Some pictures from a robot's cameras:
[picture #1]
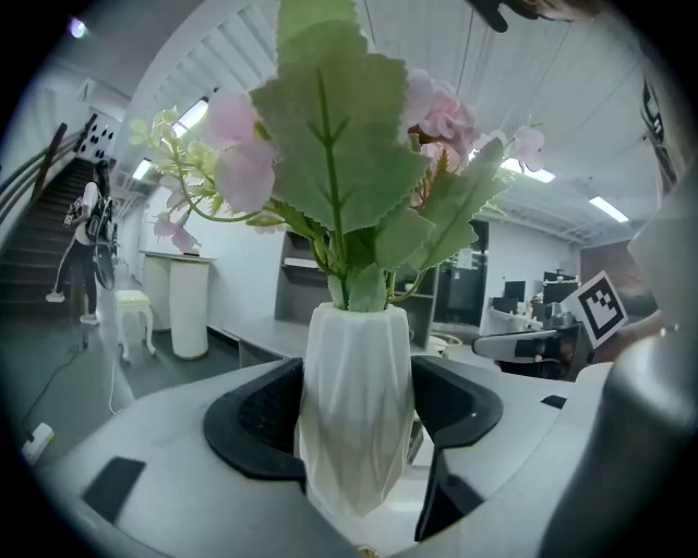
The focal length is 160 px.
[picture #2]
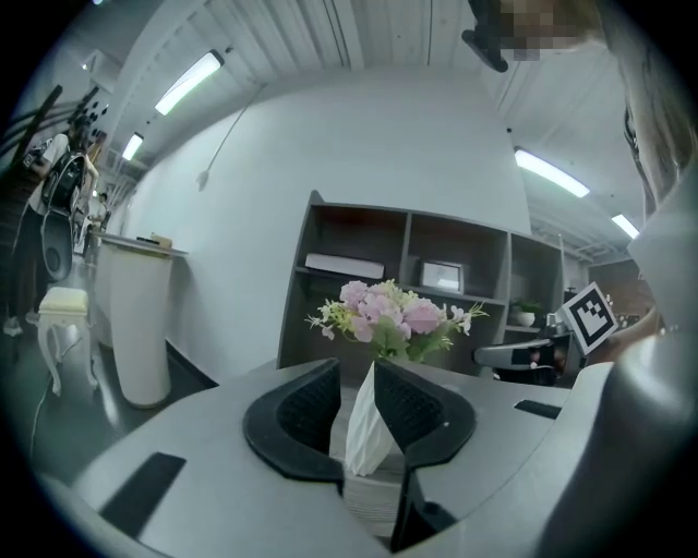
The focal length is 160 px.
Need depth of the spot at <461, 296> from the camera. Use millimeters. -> 402 millimetres.
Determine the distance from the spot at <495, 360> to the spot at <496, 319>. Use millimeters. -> 315 millimetres.
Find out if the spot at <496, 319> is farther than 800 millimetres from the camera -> No.
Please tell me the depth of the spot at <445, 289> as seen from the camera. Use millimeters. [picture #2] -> 498 millimetres.
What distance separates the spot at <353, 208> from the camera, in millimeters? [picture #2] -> 478 millimetres.
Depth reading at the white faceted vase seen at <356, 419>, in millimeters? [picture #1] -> 75 millimetres.
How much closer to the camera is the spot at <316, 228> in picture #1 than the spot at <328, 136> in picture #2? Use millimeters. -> 614 millimetres.
